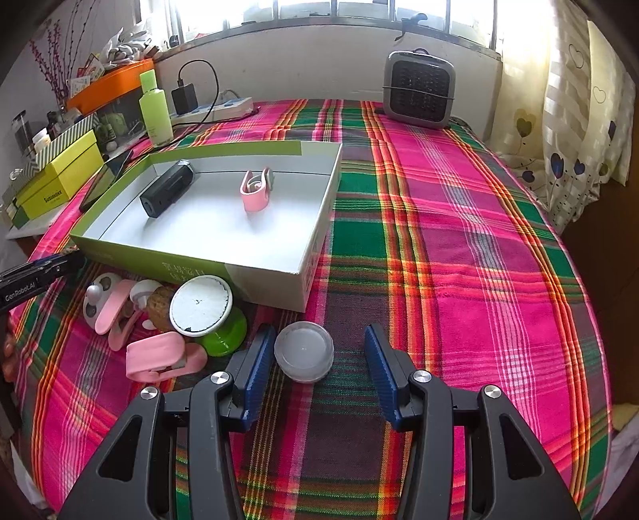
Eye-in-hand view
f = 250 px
The white lid at x=304, y=349 is approximately 3 cm in width.
From the camera's viewpoint, the farther of the white lid at x=304, y=349 and the plaid cloth at x=438, y=250 is the plaid cloth.
From where the picture was taken, the pink clip at x=158, y=358 is about 10 cm away.
